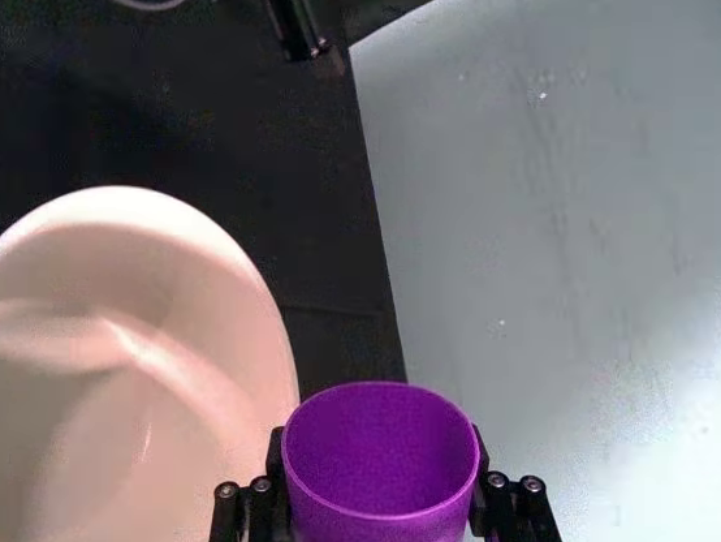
Q: distance between point x=553, y=450 and the bowl seen at x=237, y=282?
63.8 cm.
Which lies at a shorter distance from the camera: point x=711, y=71 or the bowl seen at x=237, y=282?
The bowl seen at x=237, y=282.
Is point x=339, y=167 set back farther from the camera than point x=367, y=114?
No.
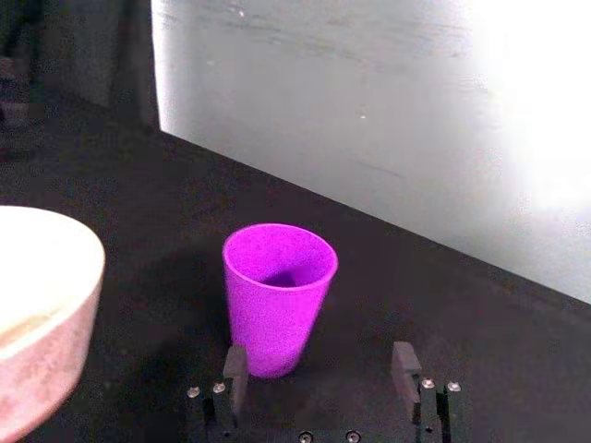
Q: distance between the cup seen at x=276, y=295 and point x=403, y=44?
58.9 cm.
Which lies at a shorter distance from the camera: the bowl seen at x=38, y=305 or point x=487, y=125?
The bowl seen at x=38, y=305.
Is the cup seen at x=276, y=295 set back farther from the camera than point x=335, y=293?
No.
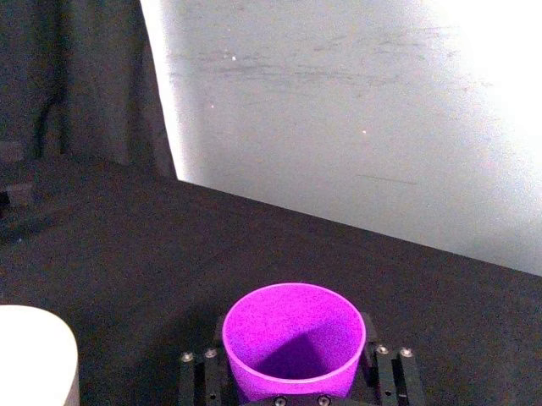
Q: distance between point x=30, y=366 and the bowl seen at x=35, y=355?
0.8 cm.
Which lies at a shorter distance from the camera: the bowl seen at x=35, y=355 or point x=169, y=37?
The bowl seen at x=35, y=355.
Is the cup seen at x=294, y=337 set back farther from the camera than point x=257, y=98?
No.
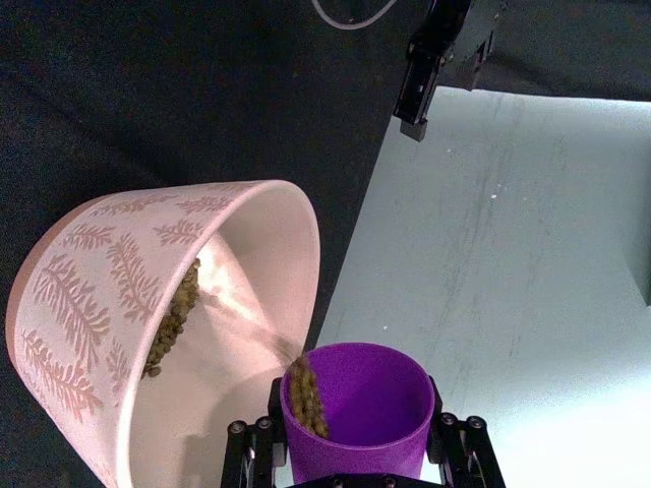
Q: distance between the bowl seen at x=70, y=264 and point x=183, y=199?
4.2 cm.
Which lies at a shorter distance from the camera: point x=201, y=33 or point x=183, y=199?
Point x=183, y=199.
Is point x=116, y=140 set back farther from the camera than the bowl seen at x=70, y=264?
Yes.
